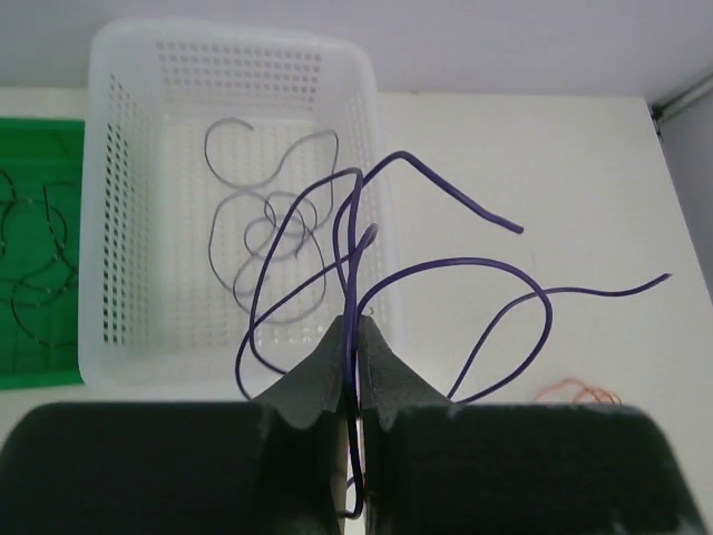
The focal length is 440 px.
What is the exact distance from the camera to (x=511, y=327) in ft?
1.77

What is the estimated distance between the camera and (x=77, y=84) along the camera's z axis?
48.1cm

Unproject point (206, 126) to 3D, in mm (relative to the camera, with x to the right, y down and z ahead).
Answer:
(-158, -177, 508)

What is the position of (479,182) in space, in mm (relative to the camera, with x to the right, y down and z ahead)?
(181, -130, 580)

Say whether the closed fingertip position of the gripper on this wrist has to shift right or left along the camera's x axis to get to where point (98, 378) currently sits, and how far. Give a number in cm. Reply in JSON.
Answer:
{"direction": "left", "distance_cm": 18.5}

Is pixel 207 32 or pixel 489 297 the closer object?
pixel 207 32

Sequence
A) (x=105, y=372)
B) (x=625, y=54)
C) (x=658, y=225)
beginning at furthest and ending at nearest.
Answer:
(x=658, y=225)
(x=625, y=54)
(x=105, y=372)

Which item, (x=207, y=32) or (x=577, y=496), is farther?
(x=207, y=32)

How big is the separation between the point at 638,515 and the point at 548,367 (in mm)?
567

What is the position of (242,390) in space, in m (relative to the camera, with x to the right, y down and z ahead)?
(-0.081, 0.089, 0.354)

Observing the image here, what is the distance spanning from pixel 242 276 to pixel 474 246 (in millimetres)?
289

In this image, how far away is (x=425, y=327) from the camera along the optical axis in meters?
0.51

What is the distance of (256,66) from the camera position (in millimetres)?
466

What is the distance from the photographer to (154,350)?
0.44 metres

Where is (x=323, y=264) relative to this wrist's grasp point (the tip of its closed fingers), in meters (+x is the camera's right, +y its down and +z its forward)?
(-0.021, -0.033, 0.344)

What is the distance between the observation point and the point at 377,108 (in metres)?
0.45

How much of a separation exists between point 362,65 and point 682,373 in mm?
576

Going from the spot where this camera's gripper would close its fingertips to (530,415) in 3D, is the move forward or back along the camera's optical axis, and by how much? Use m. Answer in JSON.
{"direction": "back", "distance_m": 0.116}

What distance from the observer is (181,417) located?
34mm

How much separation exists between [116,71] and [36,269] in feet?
0.68

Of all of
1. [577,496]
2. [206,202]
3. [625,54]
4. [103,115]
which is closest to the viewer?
[577,496]

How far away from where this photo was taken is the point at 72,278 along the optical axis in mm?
444

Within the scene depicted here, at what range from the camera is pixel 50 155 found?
1.487 feet

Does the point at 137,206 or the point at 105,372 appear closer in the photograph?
the point at 105,372

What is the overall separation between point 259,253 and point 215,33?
222 millimetres

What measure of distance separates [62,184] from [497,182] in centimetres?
51.8

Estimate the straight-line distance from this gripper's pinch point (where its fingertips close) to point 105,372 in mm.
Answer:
271
